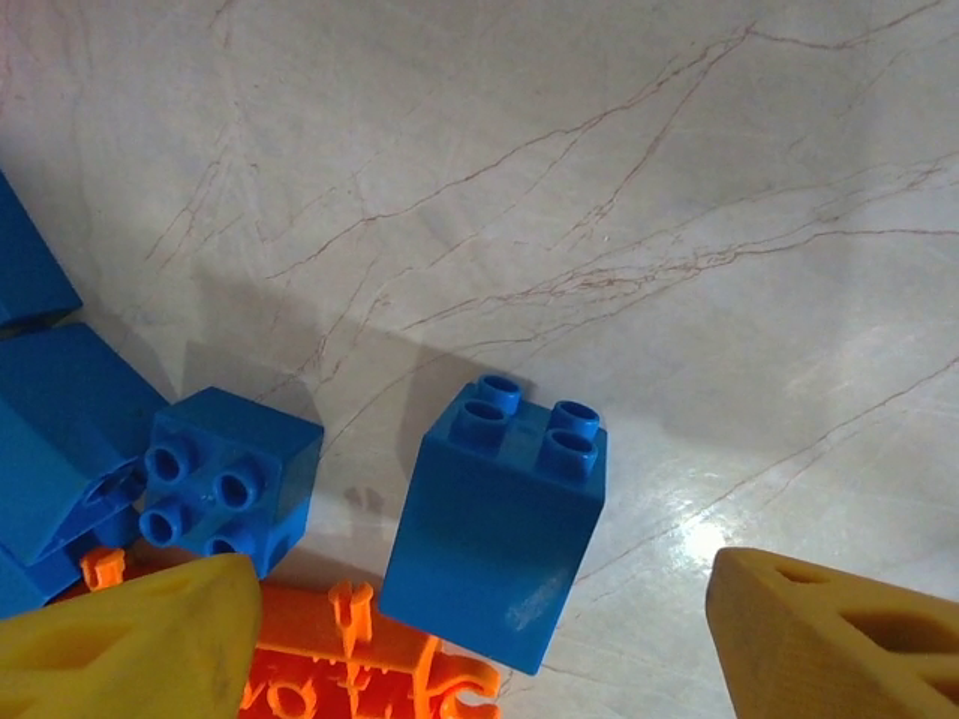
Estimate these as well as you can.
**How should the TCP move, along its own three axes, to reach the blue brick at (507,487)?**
Travel 4 mm to the right, 11 mm up and 10 mm forward.

